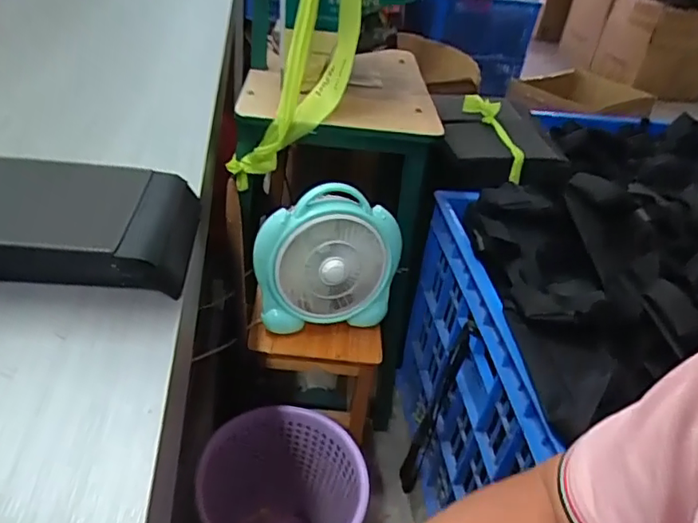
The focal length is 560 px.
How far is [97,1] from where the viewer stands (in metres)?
1.145

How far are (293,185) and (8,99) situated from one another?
2.308 feet

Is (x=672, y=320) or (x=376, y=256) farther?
(x=376, y=256)

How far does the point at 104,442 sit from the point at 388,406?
3.265 feet

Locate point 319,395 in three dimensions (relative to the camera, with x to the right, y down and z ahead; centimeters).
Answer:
(-6.9, 31.2, 129.7)

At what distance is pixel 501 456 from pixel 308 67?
2.209 feet

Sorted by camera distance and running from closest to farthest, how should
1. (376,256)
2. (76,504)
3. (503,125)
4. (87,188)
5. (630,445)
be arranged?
(630,445) → (76,504) → (87,188) → (376,256) → (503,125)

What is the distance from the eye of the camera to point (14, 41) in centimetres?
118.7

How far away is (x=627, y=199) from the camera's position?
875 mm

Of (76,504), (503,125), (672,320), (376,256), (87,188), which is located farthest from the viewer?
(503,125)

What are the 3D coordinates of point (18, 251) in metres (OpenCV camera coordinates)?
(-0.281, -0.009, 0.462)

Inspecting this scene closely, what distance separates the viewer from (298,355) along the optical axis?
89.6 centimetres

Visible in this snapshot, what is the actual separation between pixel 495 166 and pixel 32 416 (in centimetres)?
90.5

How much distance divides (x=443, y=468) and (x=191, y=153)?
2.422ft

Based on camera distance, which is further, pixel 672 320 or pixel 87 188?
pixel 672 320

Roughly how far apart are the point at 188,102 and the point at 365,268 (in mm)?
506

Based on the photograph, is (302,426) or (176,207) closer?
(176,207)

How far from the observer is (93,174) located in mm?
570

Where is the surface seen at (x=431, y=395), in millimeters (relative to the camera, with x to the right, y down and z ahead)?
(162, 266, 1113)

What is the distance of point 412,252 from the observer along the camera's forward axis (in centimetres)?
109.5

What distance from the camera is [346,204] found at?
850 mm

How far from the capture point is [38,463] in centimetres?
37.5

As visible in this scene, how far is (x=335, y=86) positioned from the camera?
0.890m
